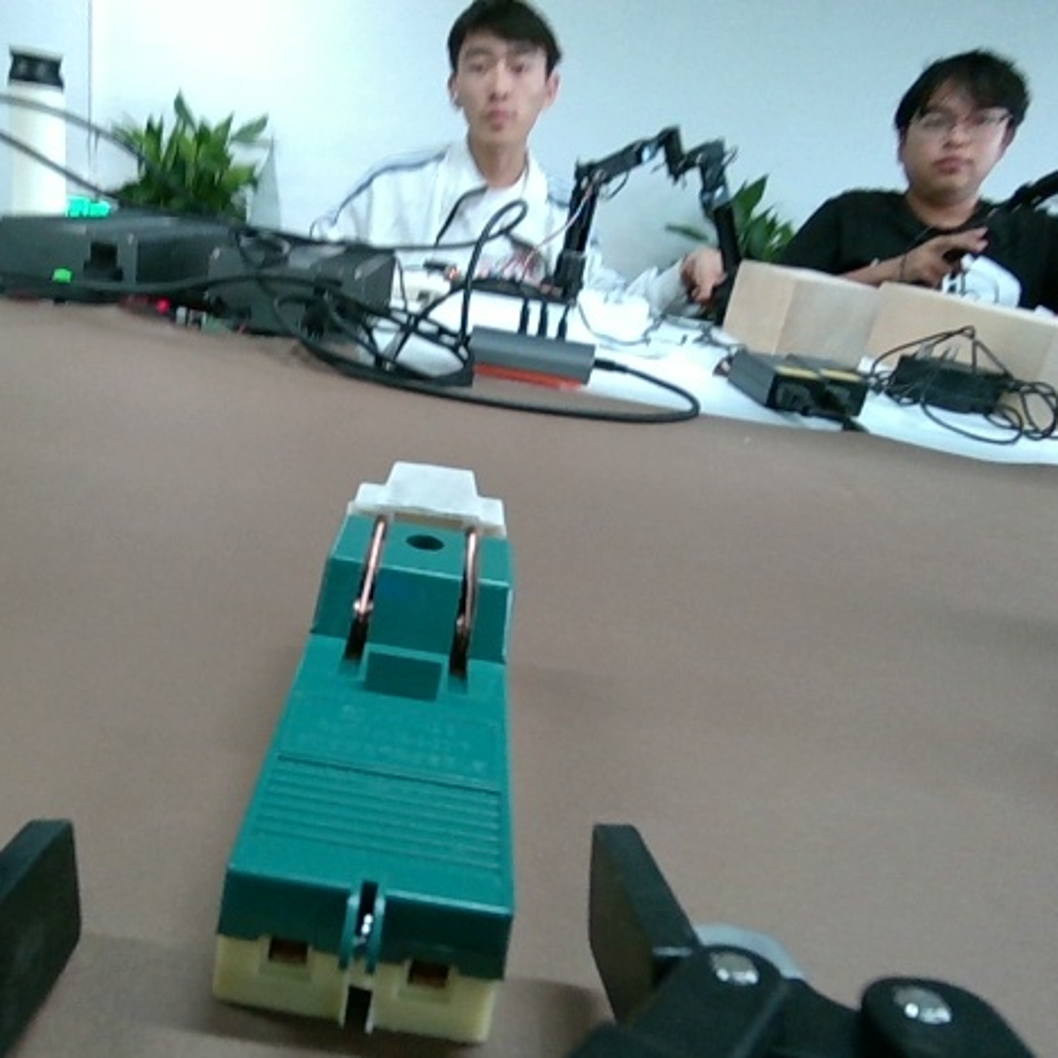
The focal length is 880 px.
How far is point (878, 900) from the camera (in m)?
0.182
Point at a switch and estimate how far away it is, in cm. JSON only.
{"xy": [380, 772], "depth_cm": 15.3}
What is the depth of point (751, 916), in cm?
17.3
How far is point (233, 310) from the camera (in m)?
0.657
